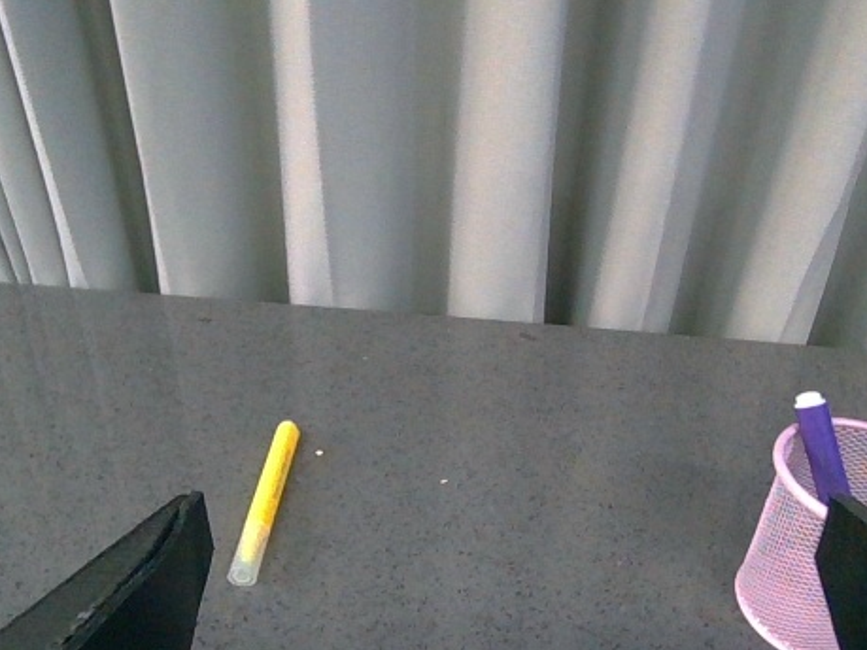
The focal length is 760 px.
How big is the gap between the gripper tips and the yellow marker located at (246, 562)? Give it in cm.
34.1 centimeters in a straight line.
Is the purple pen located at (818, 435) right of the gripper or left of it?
Hmm, right.
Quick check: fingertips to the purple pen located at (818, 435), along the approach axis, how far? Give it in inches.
Close to 8.9 inches.
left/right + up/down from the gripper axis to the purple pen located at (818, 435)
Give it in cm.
It's 18.0 centimeters right and 14.6 centimeters down.
